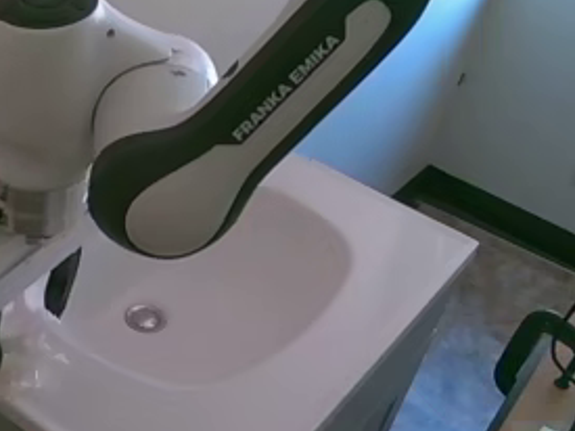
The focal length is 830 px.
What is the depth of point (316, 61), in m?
0.478
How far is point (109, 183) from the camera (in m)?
0.524
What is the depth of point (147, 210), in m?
0.521
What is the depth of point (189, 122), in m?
0.508
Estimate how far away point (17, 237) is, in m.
0.645
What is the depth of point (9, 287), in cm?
67.7
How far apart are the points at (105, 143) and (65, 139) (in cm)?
4.4
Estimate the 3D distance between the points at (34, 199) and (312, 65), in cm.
23.5
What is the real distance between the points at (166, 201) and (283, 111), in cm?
9.0
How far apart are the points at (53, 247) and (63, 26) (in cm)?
22.2
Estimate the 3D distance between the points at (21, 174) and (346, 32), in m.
0.252
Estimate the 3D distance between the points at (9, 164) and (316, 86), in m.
0.232
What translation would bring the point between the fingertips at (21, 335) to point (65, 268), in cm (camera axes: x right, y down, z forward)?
4.6, -6.3, -2.6
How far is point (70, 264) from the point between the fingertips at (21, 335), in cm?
8.6
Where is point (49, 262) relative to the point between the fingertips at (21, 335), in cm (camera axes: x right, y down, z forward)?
3.9, -6.5, -8.0
